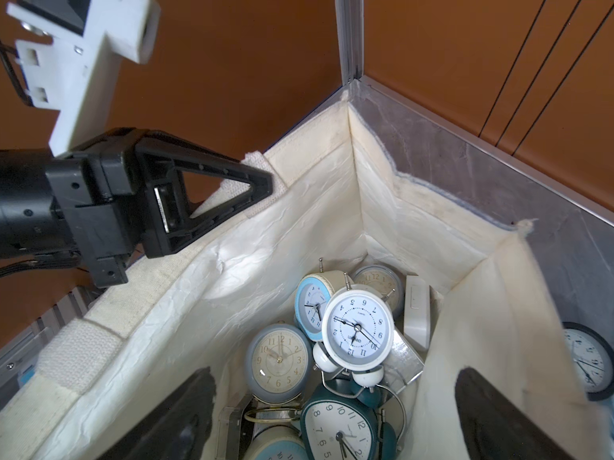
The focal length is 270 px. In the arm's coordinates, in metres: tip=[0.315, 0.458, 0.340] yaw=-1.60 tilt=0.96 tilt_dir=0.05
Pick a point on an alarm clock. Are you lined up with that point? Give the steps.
Alarm clock: at (278, 354)
Spot straight below the gripper: (359, 385)
Gap right in the picture ≈ -0.103 m
Gap up in the picture ≈ 0.031 m
Picture right, in the arm's axes = (cos(yaw), sin(yaw)) = (cos(-1.60), sin(-1.60)) = (-0.029, -1.000)
Picture up, in the arm's axes = (-sin(yaw), cos(yaw)) = (1.000, -0.029)
Move = gap right · picture right + gap up · picture up = -0.103 · (-0.029, -1.000) + 0.031 · (1.000, -0.029) = (0.034, 0.102) m
Target = tip + move = (0.315, 0.458) + (0.034, 0.102) = (0.349, 0.560) m
Distance to move = √(0.034² + 0.102²) = 0.108 m
Lined up (within 0.02 m)? 0.108 ≥ 0.02, so no
